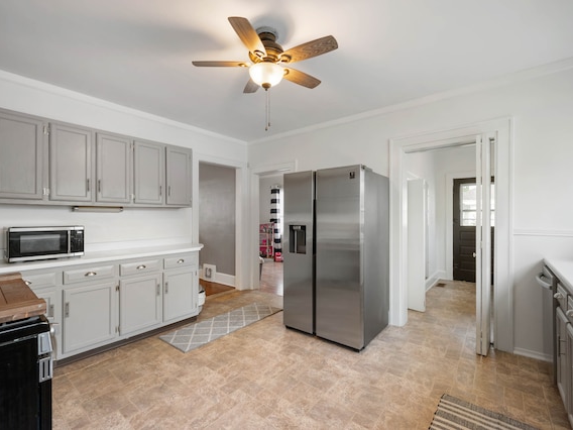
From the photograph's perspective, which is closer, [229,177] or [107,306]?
[107,306]

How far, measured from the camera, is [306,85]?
2.21 metres

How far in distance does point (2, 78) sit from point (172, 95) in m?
1.45

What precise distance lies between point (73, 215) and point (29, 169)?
64cm

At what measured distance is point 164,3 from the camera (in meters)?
1.70

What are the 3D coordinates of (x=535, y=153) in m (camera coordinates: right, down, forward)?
(2.24, -0.55, 2.66)

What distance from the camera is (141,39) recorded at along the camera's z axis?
204cm

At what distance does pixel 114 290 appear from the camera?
2680 millimetres

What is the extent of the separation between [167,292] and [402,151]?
3.17m

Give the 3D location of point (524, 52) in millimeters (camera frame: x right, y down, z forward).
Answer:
(1917, -1311, 2380)

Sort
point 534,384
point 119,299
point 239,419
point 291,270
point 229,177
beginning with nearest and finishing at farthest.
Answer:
point 239,419 → point 534,384 → point 119,299 → point 291,270 → point 229,177

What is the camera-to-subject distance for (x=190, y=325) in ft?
10.9

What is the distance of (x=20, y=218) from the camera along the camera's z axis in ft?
8.32

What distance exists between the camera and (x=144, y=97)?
303 cm

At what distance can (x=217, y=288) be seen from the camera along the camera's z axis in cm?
510

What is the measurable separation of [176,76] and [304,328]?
2.90 meters

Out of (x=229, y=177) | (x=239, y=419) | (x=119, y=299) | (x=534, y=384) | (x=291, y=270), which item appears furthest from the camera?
(x=229, y=177)

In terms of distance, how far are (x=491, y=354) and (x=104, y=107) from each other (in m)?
4.75

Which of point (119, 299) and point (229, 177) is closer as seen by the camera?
point (119, 299)

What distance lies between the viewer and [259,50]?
1857 millimetres

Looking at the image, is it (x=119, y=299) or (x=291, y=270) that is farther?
(x=291, y=270)

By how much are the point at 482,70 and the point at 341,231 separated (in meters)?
1.92

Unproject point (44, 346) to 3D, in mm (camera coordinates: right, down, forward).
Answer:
(-1046, 570, 1161)
